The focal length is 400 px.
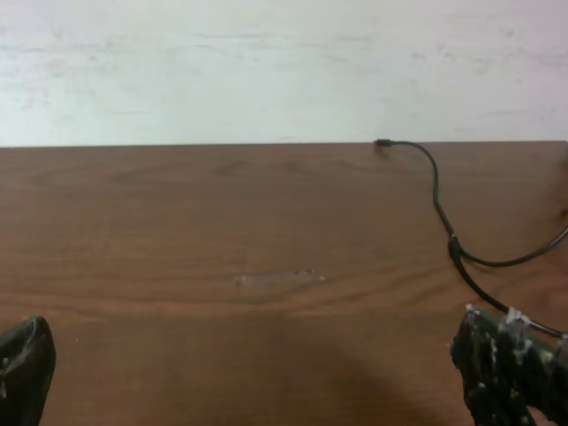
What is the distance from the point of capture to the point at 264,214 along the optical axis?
0.450 meters

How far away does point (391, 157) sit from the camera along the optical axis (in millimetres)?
598

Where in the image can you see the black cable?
[454,247]

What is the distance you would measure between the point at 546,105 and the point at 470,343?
688 mm

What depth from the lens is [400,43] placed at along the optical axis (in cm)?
57.0

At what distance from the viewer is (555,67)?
0.619 m

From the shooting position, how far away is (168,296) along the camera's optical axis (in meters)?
0.334

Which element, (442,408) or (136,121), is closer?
(442,408)

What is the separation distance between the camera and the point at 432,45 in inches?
22.73

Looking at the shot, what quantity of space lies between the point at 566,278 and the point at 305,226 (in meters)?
0.244

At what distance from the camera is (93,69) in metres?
0.526

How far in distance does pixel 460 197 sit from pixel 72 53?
1.753 feet

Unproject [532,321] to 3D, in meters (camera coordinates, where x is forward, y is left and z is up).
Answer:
(0.341, -0.198, -0.087)

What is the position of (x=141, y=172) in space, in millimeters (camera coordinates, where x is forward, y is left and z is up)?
(517, 189, 53)

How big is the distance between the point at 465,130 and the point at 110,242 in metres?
0.551

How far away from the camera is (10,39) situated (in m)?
0.490

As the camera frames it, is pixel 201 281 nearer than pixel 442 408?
No

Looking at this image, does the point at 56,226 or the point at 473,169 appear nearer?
the point at 56,226
